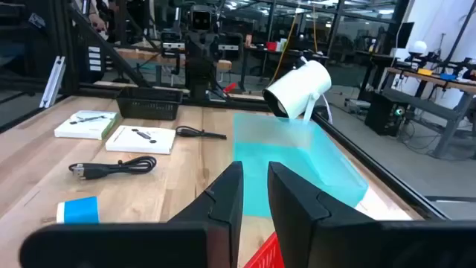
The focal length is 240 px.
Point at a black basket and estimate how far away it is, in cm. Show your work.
Location: (146, 103)
Edges: (116, 101), (177, 105)
Size in pixels = √((177 − 116)² + (105 − 101)²) = 61 px
True size ≈ 14.0 cm
Depth = focal length × true size / size in pixels = 240 × 14.0 / 61 = 55.1 cm
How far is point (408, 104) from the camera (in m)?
2.884
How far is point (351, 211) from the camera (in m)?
0.064
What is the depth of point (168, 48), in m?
0.556
